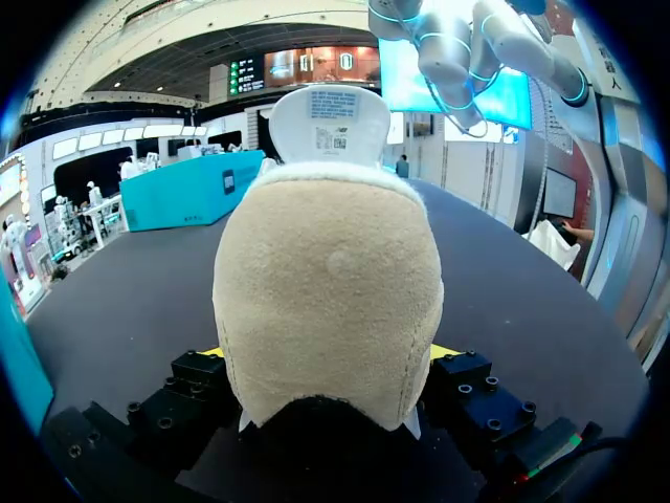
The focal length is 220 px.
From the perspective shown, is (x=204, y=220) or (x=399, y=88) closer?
(x=204, y=220)

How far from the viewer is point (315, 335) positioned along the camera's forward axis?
0.050 m

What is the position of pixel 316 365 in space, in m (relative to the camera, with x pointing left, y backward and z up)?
(0.004, -0.050, -0.027)

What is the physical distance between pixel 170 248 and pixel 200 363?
32.9cm

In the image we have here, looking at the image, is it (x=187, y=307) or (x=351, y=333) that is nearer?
(x=351, y=333)

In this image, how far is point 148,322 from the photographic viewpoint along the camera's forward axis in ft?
0.497

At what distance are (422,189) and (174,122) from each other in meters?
8.257

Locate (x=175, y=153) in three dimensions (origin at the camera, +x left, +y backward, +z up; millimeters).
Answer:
(5225, -5400, 3430)

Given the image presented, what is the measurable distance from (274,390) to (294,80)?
7.299 metres

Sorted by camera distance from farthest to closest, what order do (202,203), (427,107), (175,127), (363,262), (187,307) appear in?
(175,127), (427,107), (202,203), (187,307), (363,262)

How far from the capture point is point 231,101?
5.324m

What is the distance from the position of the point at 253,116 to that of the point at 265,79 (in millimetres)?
1326

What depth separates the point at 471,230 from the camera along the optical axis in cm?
35.9

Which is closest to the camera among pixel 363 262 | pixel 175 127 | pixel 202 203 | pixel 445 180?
pixel 363 262

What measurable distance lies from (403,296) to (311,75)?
722.3 cm

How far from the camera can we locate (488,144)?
2634 mm

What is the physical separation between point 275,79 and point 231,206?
23.103ft

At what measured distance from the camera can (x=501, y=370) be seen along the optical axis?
0.109 metres

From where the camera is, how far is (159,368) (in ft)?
0.366

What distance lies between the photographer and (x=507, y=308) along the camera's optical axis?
166mm

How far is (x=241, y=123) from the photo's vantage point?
225.70 inches

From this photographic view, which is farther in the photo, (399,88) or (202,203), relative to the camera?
(399,88)

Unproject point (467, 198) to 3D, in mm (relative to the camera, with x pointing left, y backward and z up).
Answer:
(-2592, -3594, 1118)
